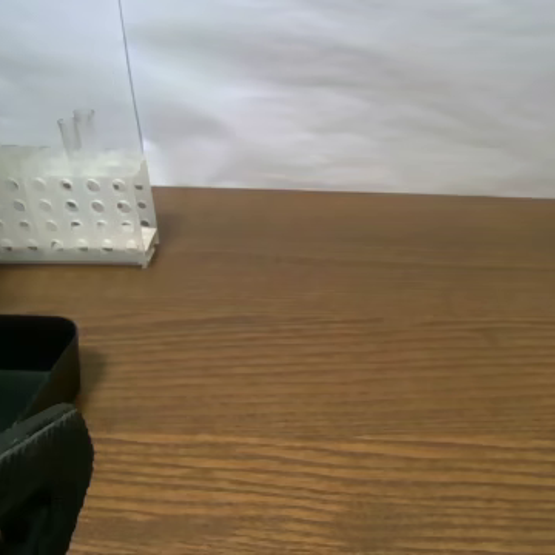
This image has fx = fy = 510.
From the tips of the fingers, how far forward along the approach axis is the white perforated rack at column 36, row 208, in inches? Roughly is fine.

13

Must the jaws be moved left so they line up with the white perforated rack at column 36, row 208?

yes

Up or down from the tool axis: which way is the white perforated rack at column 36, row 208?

down

